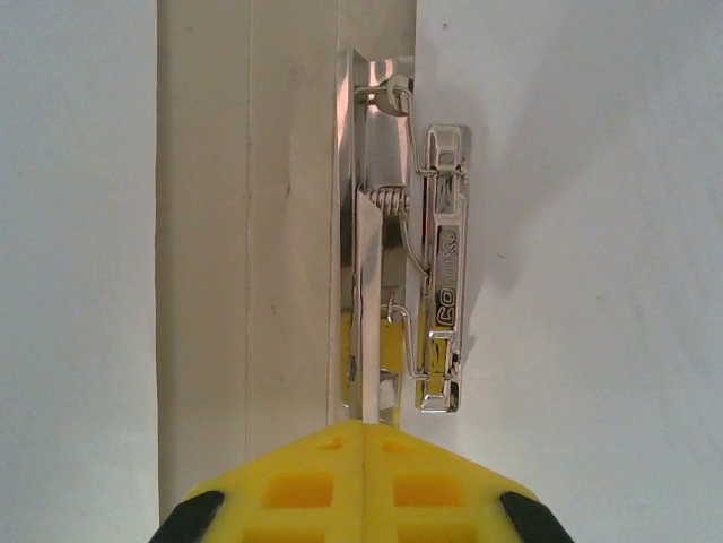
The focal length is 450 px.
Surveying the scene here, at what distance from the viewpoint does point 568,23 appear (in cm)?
10.4

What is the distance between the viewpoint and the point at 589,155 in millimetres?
107

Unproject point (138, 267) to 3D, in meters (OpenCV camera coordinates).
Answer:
(-0.053, -0.002, 0.105)

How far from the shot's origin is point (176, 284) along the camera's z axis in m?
0.105

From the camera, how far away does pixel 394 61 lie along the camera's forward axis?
99 mm

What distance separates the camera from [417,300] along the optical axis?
0.103m

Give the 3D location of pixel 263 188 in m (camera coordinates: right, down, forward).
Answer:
(-0.022, -0.020, 0.101)

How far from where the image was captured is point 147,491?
111 millimetres

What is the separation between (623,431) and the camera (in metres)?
0.115

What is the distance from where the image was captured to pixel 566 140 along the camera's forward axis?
10.7cm

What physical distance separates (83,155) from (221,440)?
0.075 meters

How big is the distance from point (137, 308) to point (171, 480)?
4.4 centimetres

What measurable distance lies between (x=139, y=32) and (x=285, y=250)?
0.195 feet

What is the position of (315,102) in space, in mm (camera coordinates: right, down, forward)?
(-10, -39, 100)

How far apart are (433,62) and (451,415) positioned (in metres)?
0.085

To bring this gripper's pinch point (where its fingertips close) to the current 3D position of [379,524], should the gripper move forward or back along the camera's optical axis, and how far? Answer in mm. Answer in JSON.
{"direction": "back", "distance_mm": 36}

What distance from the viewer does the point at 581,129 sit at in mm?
106

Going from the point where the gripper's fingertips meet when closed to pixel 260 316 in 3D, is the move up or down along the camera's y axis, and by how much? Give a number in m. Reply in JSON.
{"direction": "up", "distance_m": 0.026}

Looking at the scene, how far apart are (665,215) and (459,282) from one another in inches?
2.20

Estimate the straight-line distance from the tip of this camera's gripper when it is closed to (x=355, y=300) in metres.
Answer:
0.031

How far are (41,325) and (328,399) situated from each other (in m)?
0.071

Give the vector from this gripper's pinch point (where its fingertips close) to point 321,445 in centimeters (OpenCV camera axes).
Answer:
(-0.8, -0.5, -1.3)
